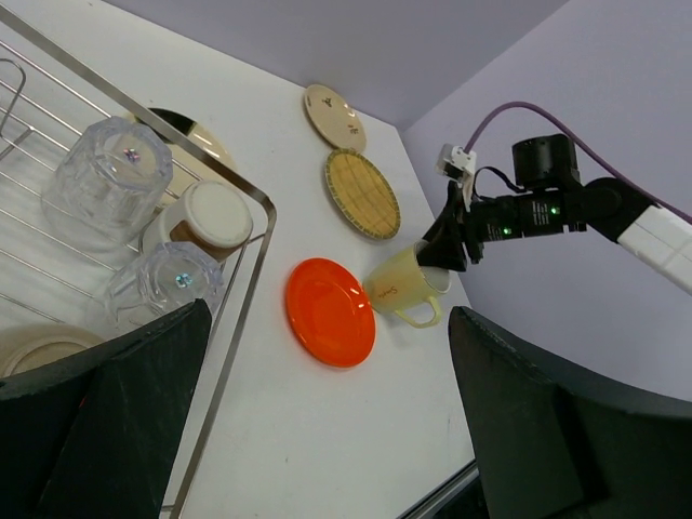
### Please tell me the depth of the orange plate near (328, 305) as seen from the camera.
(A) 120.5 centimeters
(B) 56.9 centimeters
(B) 56.9 centimeters

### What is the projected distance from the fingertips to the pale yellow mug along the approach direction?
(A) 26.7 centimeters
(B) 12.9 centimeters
(A) 26.7 centimeters

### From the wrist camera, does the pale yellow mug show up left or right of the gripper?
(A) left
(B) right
(B) right

